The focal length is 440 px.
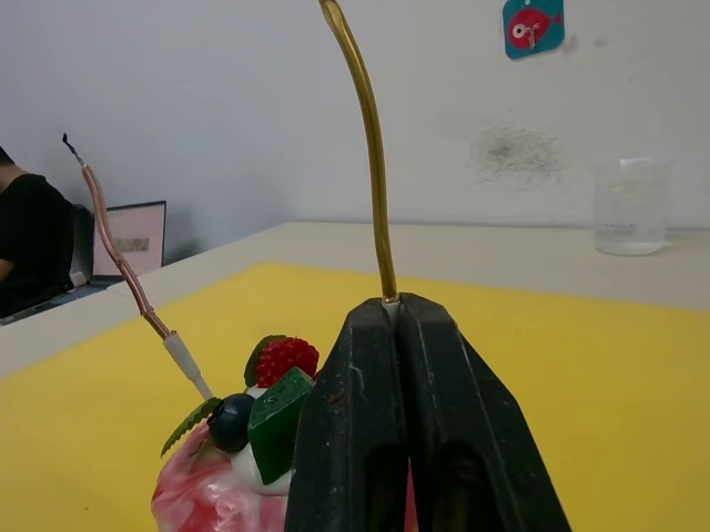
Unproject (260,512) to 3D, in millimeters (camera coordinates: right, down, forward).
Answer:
(-22, 58, 99)

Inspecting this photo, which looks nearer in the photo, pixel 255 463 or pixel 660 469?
pixel 255 463

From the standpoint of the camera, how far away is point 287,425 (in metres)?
0.104

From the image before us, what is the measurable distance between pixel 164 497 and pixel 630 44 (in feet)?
2.013

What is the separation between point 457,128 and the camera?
646 mm

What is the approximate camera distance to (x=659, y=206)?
452 millimetres

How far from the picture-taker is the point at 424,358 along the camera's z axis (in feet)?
0.224

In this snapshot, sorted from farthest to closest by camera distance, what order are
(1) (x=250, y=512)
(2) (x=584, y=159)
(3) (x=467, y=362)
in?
(2) (x=584, y=159) → (1) (x=250, y=512) → (3) (x=467, y=362)

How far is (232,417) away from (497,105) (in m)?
0.600

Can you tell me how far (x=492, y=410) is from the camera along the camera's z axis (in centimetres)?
6.3

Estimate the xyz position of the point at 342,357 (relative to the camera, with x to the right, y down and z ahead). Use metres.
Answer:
(-0.002, 0.016, 0.074)

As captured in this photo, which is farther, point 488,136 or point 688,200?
point 488,136

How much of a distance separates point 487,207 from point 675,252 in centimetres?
25.7

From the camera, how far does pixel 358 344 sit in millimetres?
75

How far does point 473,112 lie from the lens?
2.053 ft

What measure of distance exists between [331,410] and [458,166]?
2.102 ft

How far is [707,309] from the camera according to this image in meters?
0.322

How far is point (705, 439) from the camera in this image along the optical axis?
0.623 ft

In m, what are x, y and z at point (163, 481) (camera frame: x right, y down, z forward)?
(-0.054, 0.062, 0.121)

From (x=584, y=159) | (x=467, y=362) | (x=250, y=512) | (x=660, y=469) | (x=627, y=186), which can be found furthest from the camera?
(x=584, y=159)

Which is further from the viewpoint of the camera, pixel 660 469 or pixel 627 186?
pixel 627 186

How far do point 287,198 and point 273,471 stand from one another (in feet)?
2.754

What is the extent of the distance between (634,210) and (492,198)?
211 mm
